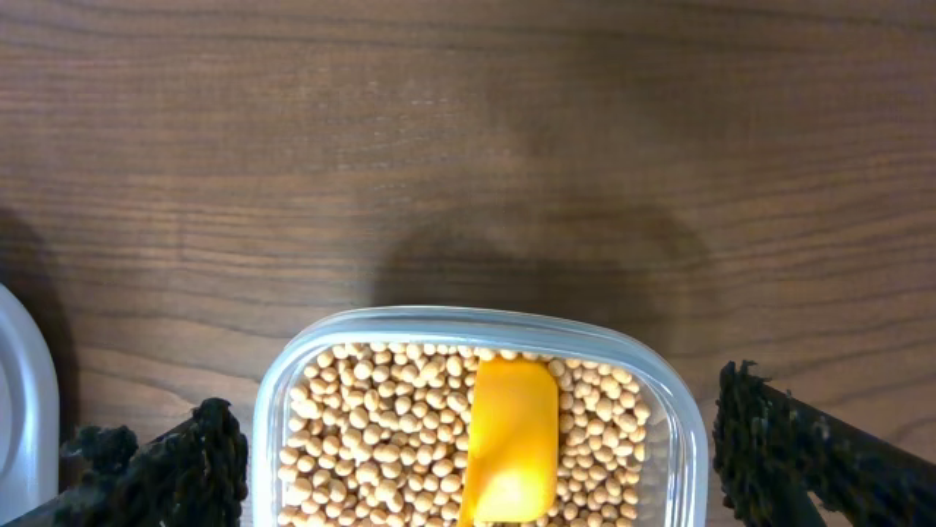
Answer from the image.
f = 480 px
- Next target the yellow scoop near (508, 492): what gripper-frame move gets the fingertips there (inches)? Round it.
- Shift 1 inch to the right, 3 inches down and 2 inches forward.
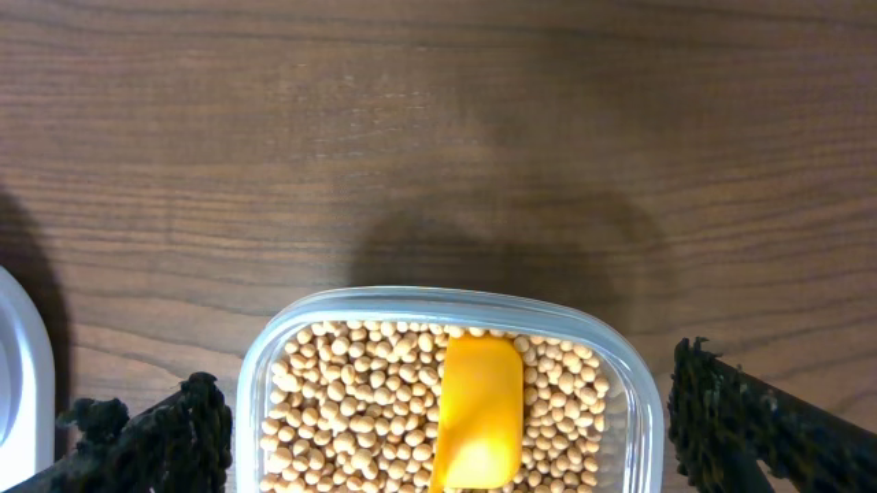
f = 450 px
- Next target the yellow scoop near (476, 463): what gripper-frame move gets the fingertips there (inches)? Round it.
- Shift 1 inch to the right, 3 inches down and 2 inches forward.
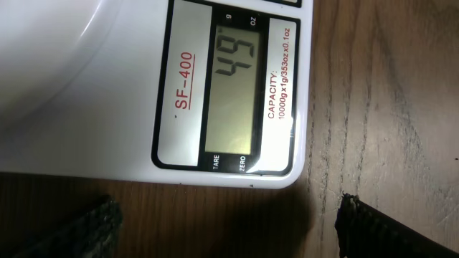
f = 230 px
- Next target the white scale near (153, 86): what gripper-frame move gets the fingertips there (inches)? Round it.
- Shift 1 inch to the left, 2 inches up and 1 inch forward.
